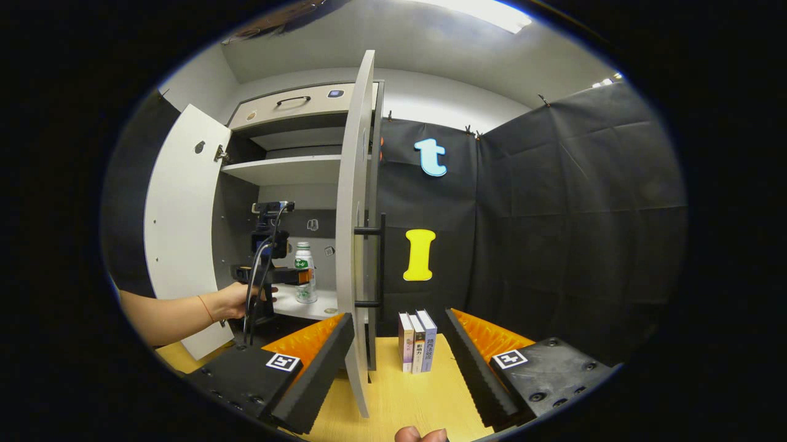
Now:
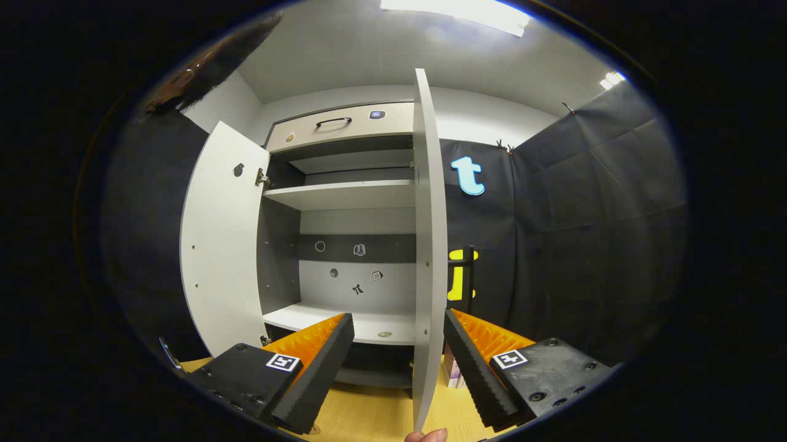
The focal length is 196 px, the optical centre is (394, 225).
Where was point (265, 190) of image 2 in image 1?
[224, 166]
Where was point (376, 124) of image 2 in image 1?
[333, 103]
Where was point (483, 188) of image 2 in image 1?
[445, 170]
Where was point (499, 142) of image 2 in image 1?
[468, 128]
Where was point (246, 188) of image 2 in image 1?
[206, 164]
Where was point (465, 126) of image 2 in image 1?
[436, 110]
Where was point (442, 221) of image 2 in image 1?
[348, 184]
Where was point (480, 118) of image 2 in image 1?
[453, 103]
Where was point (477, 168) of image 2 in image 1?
[441, 150]
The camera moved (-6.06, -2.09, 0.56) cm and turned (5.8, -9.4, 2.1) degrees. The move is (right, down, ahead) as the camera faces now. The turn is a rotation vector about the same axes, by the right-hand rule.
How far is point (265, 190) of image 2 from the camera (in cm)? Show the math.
In image 1: (224, 166)
Lens distortion: too large to triangulate
Estimated depth ~ 50.4 cm
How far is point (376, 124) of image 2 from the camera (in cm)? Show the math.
In image 1: (333, 103)
Lens distortion: too large to triangulate
Estimated depth ~ 48.6 cm
